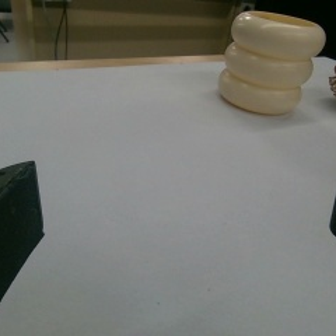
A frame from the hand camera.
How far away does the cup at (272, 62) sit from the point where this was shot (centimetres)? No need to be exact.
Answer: Somewhere near 33 cm.
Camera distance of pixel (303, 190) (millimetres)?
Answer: It's 255 mm away.
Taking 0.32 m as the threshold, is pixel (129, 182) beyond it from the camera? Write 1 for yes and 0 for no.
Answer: 0
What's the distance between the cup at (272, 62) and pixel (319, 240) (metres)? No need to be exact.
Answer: Around 0.20 m, point to point.
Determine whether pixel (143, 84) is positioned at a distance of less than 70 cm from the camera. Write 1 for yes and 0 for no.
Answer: 1
